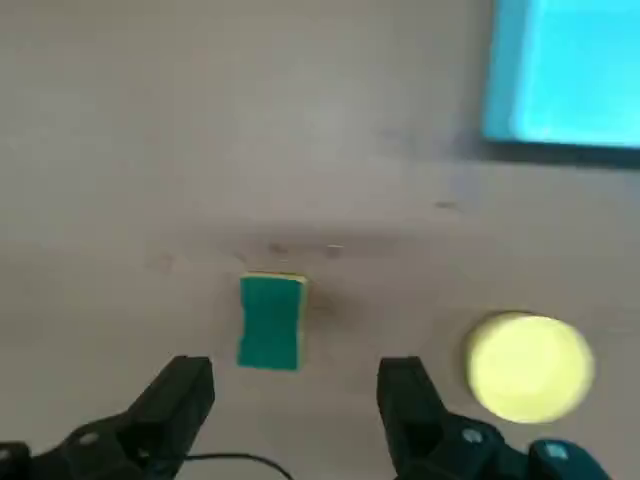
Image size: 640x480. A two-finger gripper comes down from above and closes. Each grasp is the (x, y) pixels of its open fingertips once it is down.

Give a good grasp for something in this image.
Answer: [[238, 314], [312, 318]]

